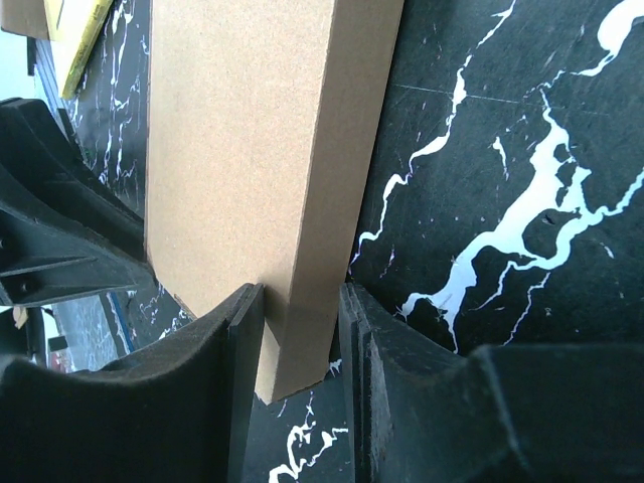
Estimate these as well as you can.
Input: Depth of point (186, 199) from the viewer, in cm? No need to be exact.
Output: Approximately 19 centimeters.
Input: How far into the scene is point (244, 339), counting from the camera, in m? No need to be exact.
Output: Maybe 0.11 meters.
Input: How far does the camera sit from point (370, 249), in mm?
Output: Point (370, 249) sits about 147 millimeters away.
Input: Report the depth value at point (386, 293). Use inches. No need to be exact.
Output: 6 inches from the camera.
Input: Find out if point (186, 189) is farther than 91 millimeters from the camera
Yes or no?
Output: yes
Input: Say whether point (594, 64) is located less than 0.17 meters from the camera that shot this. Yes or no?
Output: yes
